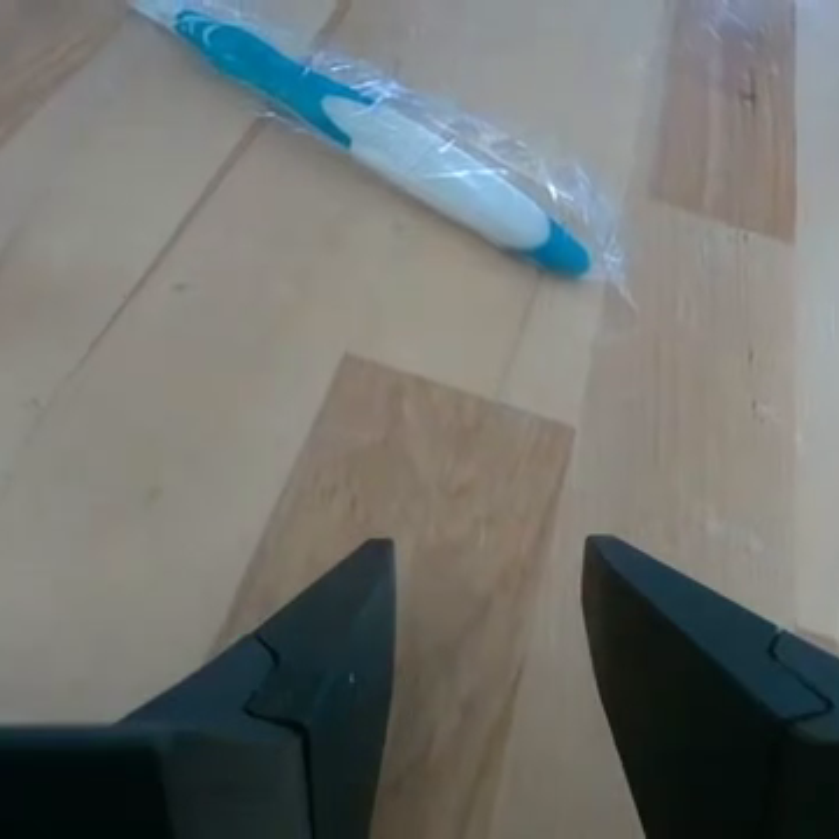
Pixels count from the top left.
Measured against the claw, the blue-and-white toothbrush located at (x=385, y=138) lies left.
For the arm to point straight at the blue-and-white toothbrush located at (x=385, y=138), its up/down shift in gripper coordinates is 5.9 cm up.
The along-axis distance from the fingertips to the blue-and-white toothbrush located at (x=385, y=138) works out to 8.7 cm.
